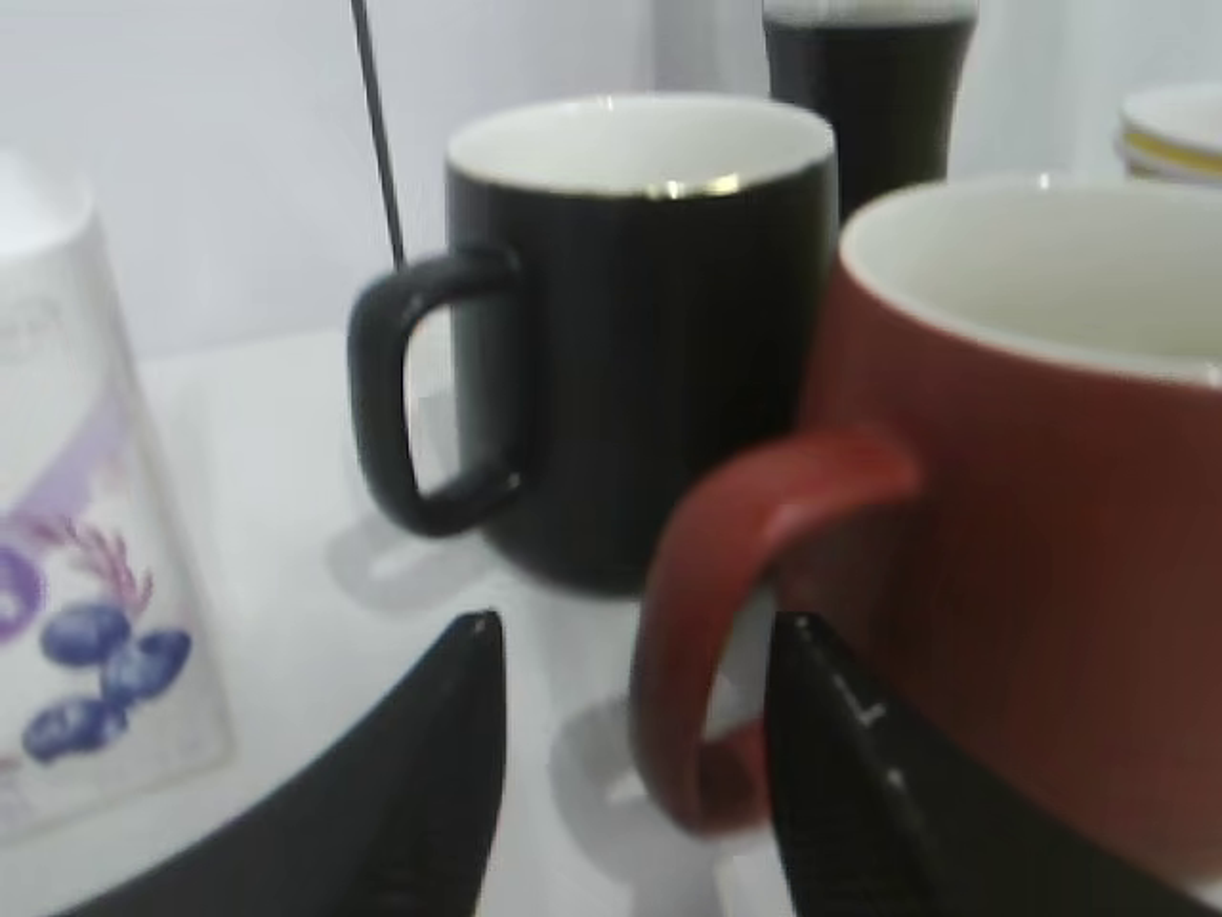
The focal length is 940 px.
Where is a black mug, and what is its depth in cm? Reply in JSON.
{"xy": [631, 276], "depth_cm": 16.7}
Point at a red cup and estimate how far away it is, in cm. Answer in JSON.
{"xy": [990, 497], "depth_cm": 11.4}
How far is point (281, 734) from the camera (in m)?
0.170
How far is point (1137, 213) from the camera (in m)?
0.161
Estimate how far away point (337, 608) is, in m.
0.200
